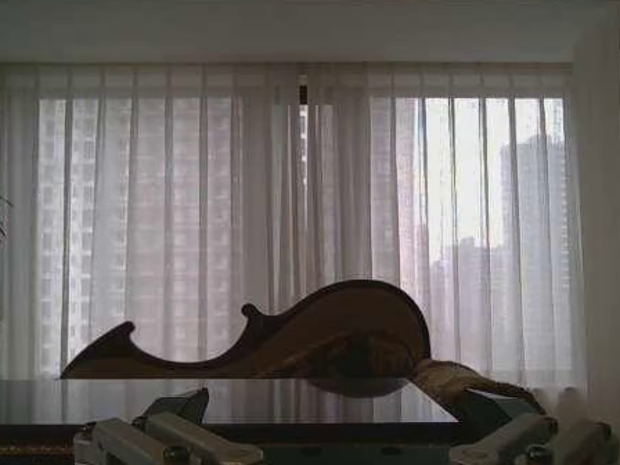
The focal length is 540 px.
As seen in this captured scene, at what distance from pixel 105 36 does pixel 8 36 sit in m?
0.464

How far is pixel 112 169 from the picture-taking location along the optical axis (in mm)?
3061

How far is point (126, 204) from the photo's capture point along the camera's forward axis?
3036mm

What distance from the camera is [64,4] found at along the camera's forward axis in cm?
232.0

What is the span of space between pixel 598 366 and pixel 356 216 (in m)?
1.429

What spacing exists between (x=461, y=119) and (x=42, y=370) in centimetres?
269.3

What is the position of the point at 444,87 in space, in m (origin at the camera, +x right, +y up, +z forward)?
(0.775, 0.827, 3.174)

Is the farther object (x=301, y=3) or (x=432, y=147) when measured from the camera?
(x=432, y=147)

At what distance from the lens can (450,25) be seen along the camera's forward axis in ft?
8.252

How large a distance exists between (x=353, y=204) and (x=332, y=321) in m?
0.941

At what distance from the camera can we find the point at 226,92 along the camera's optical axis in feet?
10.278

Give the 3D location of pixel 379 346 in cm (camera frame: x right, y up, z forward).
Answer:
(27.5, -45.2, 210.9)

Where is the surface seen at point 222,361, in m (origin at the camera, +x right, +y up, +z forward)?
(-0.388, -0.573, 2.357)

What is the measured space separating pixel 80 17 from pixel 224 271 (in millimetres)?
1396

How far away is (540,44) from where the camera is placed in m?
2.725

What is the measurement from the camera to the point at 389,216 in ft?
10.103

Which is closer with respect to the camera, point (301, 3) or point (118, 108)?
point (301, 3)

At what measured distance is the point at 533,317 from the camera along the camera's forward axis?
9.789 ft

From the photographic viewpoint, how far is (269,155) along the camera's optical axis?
309.2 cm

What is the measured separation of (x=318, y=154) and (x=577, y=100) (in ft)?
4.387
